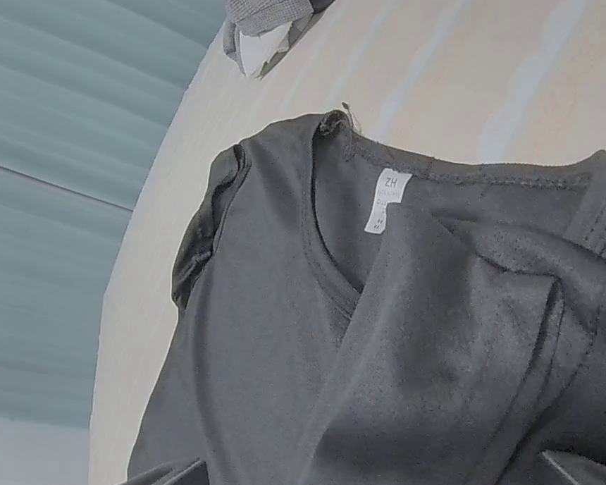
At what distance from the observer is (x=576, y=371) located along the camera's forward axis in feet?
0.24

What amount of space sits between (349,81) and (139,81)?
145.7 cm

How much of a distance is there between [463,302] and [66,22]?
1.71m

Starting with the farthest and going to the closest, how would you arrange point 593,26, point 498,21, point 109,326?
1. point 109,326
2. point 498,21
3. point 593,26

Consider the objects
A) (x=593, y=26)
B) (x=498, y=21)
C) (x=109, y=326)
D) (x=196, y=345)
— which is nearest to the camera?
(x=593, y=26)

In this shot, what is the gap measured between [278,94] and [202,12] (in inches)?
51.66

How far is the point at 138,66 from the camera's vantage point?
1.37 meters

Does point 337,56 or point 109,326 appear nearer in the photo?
point 337,56

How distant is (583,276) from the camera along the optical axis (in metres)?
0.08

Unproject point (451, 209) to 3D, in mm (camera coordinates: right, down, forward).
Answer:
(58, -14, 136)

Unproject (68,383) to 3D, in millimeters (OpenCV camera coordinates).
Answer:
(-1492, 831, 2017)

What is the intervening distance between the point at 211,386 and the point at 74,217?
5.379 ft

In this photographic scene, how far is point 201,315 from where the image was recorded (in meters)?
0.33

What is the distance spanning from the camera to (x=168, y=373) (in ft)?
1.23

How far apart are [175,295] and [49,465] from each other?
8.468ft

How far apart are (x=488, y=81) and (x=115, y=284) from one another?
1261 millimetres

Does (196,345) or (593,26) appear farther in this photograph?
(196,345)

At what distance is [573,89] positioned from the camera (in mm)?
106

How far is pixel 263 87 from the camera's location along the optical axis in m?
0.41

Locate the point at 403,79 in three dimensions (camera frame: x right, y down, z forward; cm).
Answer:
(5.5, -9.4, 19.6)

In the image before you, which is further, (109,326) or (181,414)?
(109,326)

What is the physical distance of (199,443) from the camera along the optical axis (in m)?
0.26

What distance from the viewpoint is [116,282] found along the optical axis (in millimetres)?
1159
